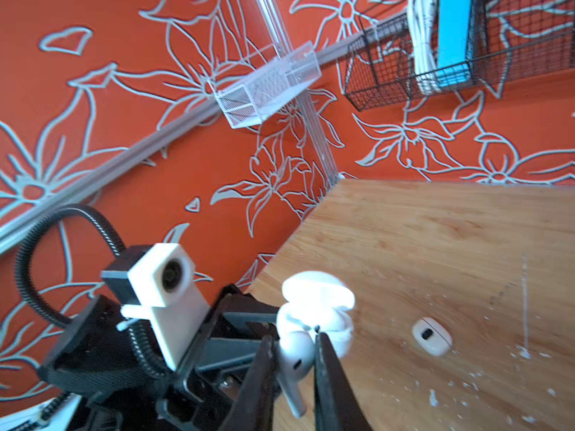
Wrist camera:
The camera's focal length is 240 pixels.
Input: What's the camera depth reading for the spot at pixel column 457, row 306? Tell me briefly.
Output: Maybe 42 cm.
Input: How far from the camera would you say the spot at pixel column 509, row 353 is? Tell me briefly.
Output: 34 cm, roughly.
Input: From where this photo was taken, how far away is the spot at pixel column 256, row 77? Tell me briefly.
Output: It's about 53 cm away.
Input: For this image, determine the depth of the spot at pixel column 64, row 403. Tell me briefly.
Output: The spot at pixel column 64, row 403 sits about 27 cm away.
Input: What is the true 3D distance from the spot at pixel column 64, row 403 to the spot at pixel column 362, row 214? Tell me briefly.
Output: roughly 67 cm
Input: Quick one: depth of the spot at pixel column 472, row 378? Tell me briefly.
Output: Close to 34 cm.
